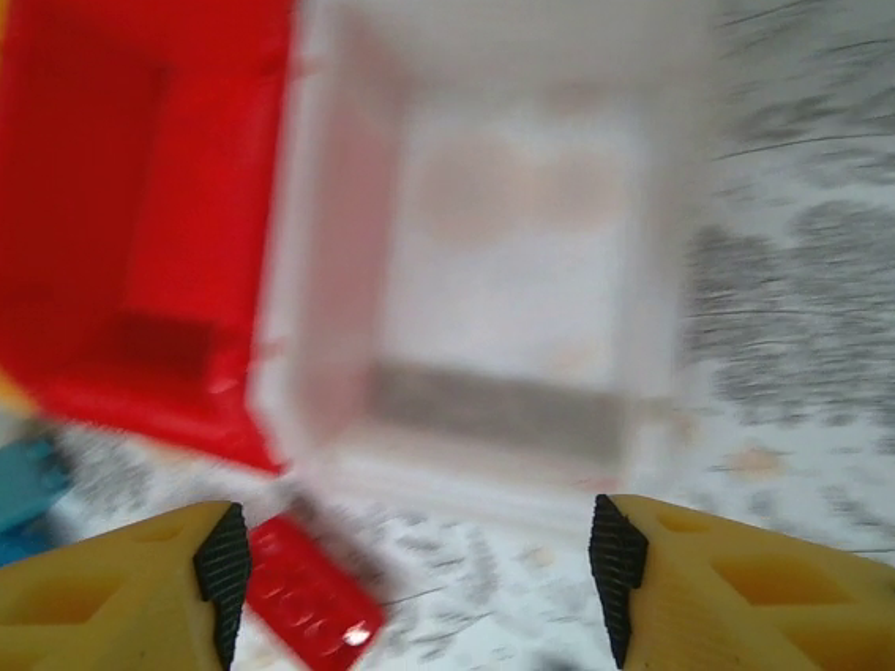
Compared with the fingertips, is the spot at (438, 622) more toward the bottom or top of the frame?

bottom

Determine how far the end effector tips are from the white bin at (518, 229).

about 17.0 centimeters

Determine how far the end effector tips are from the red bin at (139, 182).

about 25.5 centimeters

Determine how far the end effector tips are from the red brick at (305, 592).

about 17.9 centimeters

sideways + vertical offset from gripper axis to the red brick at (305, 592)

left 4.3 centimeters, down 14.1 centimeters

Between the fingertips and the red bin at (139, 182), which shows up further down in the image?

the fingertips

